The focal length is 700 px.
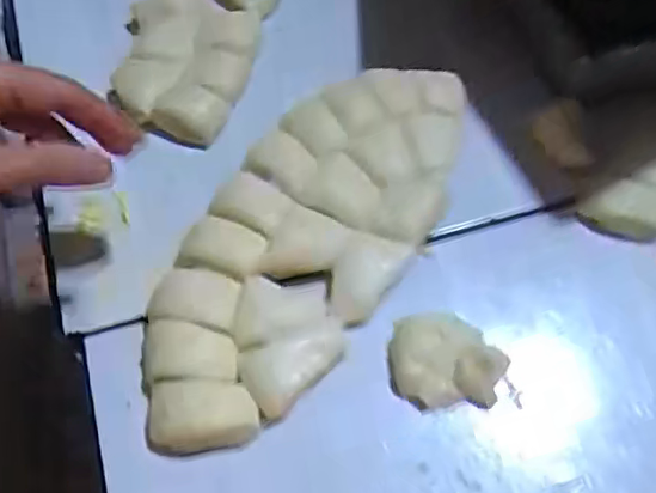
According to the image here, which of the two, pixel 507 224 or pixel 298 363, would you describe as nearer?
pixel 298 363

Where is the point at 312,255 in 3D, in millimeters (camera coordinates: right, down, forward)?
(-9, 5, 413)

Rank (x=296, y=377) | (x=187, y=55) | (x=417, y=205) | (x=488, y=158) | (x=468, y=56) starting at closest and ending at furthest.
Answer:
(x=296, y=377)
(x=417, y=205)
(x=187, y=55)
(x=468, y=56)
(x=488, y=158)

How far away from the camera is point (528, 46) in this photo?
1.621 ft

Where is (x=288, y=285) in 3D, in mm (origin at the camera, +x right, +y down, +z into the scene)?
(-23, 22, 405)

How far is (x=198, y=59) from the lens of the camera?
47.8 centimetres

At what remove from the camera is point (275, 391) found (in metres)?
0.37

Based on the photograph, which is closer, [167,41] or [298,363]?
[298,363]

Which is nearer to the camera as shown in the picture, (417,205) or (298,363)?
(298,363)

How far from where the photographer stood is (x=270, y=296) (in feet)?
1.29

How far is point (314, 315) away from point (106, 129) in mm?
148

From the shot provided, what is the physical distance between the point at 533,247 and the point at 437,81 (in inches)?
5.21

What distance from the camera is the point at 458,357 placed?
375 millimetres

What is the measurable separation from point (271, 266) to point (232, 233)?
1.20 inches

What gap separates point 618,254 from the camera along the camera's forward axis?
419 mm

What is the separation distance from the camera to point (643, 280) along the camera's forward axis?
0.41 metres

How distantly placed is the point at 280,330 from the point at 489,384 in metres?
0.12

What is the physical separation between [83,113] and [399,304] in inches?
7.76

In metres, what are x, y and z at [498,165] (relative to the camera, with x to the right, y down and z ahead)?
(0.145, -0.068, 0.594)

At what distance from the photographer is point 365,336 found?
395 millimetres

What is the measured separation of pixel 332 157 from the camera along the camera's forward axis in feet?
1.42

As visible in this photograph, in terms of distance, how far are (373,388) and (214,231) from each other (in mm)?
129

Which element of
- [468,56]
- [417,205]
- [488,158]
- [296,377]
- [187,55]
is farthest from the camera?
[488,158]
